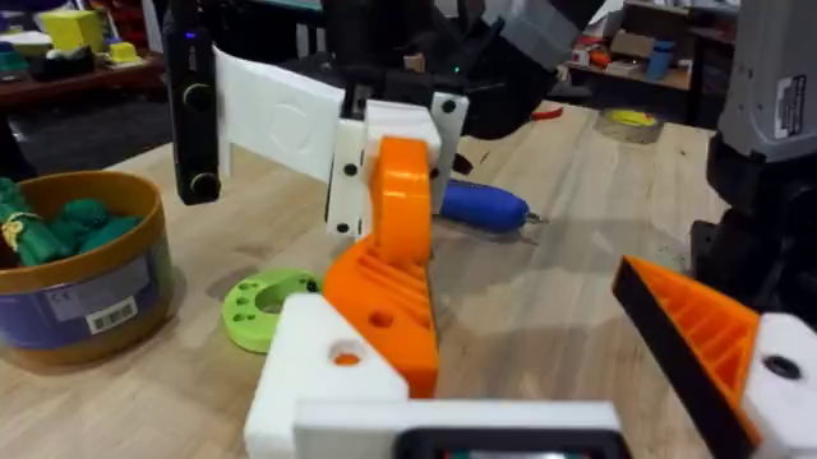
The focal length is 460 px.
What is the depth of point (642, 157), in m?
0.721
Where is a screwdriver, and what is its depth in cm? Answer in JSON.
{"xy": [480, 205], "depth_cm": 50.4}
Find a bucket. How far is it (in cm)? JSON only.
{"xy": [86, 301], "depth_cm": 31.0}
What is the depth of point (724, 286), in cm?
43.2
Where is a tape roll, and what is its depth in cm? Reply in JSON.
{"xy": [631, 126], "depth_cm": 76.0}
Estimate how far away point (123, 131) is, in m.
2.852
